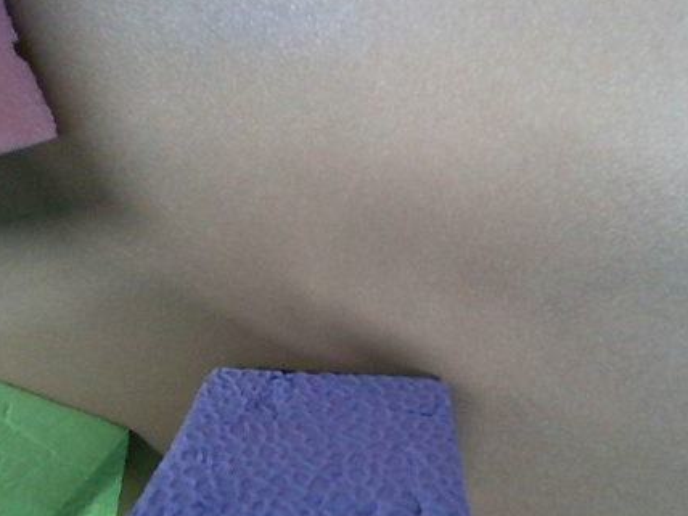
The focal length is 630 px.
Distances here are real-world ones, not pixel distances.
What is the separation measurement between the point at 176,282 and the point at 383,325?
0.053 meters

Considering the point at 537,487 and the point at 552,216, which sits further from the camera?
the point at 537,487

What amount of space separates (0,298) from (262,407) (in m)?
0.081

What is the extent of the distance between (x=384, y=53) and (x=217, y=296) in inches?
2.77

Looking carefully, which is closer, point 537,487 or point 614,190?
point 614,190

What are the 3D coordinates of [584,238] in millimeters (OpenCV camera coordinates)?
(55, -4, 141)

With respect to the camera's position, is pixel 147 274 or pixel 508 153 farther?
pixel 147 274

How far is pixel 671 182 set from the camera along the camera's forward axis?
0.135 m

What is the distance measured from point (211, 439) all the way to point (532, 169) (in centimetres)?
9.1

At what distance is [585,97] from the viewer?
13.3 cm

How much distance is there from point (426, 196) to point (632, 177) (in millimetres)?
45

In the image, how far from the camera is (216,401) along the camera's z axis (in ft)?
0.465

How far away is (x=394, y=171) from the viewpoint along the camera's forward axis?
14.3 centimetres

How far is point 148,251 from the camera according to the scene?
15.7 centimetres

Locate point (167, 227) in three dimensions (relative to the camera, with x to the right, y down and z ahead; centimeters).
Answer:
(-4.3, -0.7, 15.4)

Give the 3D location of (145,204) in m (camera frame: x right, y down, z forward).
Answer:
(-0.048, -0.013, 0.153)

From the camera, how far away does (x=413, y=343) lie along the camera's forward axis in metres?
0.154

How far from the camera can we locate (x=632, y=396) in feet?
0.493

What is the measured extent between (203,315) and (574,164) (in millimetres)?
96

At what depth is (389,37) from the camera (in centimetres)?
13.5

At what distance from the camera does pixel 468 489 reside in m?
0.164
